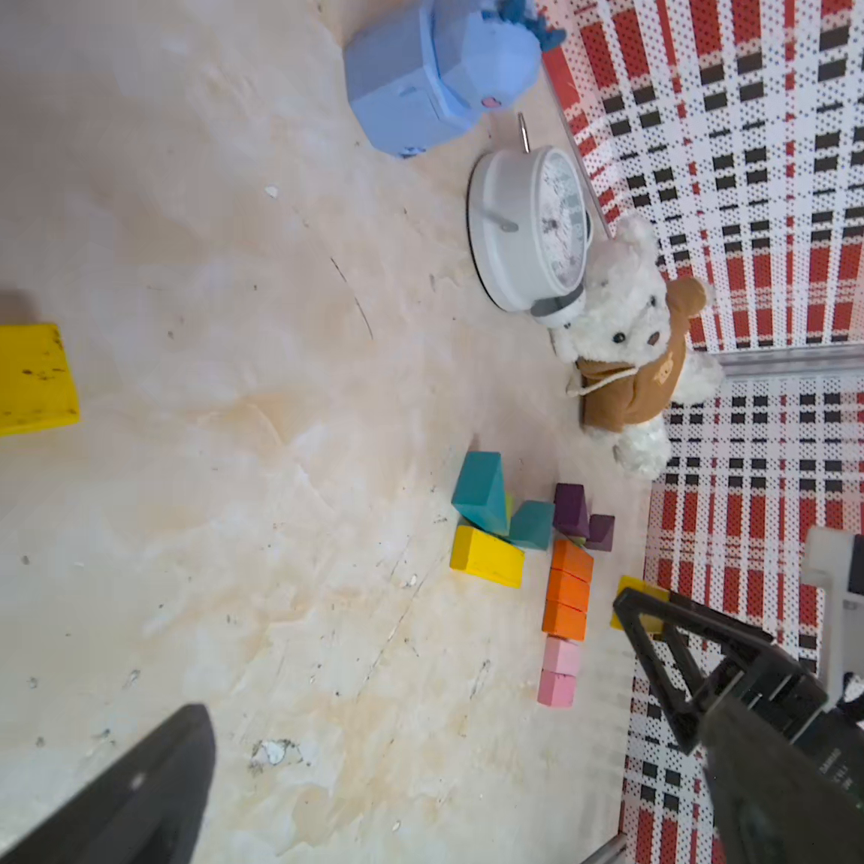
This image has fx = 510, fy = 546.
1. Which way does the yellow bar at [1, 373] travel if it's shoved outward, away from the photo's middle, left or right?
left
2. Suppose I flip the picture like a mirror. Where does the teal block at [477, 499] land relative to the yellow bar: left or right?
left
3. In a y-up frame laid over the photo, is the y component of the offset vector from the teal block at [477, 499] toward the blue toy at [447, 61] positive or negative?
positive
